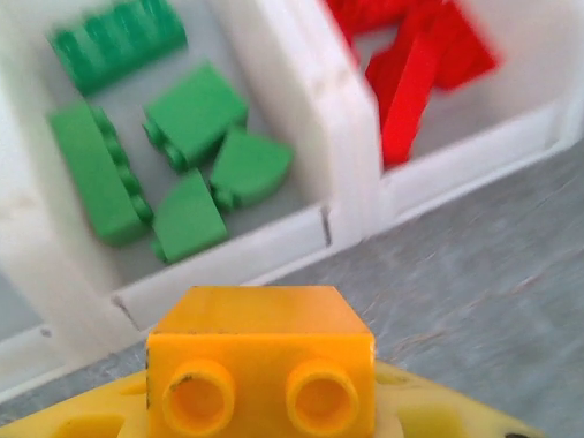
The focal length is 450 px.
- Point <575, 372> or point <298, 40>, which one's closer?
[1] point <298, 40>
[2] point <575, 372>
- [1]
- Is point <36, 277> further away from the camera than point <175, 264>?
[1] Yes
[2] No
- [2]
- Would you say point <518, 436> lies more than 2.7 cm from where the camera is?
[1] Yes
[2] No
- [1]
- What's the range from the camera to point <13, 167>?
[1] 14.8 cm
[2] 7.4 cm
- [1]
